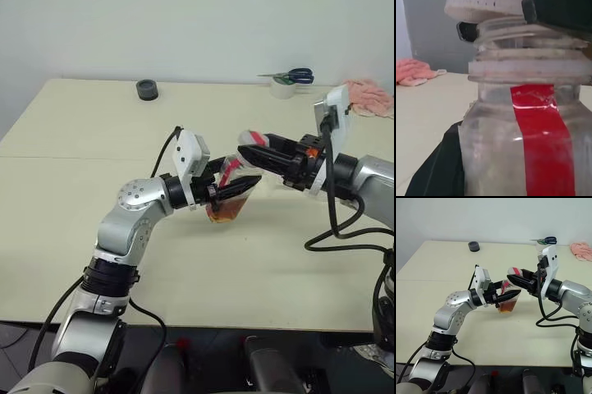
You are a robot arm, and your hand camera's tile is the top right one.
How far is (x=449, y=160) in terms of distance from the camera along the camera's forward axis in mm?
66

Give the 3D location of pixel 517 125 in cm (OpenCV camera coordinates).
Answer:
(0.6, 0.7, 6.1)

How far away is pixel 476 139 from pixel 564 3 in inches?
1.63

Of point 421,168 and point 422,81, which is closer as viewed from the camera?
point 421,168

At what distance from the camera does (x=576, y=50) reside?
66 mm

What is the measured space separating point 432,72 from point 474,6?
0.67 metres

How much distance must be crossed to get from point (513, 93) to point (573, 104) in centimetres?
1.7

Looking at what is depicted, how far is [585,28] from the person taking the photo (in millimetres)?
60

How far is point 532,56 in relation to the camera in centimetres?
6.3

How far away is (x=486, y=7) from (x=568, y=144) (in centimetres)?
4.3

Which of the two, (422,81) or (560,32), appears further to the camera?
(422,81)

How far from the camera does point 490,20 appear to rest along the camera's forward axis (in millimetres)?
69

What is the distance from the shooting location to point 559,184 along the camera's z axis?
58 mm

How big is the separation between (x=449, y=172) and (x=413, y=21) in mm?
821

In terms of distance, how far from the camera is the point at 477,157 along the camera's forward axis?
6.3 centimetres

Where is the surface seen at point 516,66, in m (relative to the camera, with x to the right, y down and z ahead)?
(0.006, -0.008, 0.063)

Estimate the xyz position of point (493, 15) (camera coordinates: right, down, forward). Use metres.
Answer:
(0.000, -0.024, 0.069)

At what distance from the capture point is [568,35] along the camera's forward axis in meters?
0.06

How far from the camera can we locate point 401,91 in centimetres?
62.4

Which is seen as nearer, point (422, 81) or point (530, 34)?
point (530, 34)

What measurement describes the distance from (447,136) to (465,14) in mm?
37
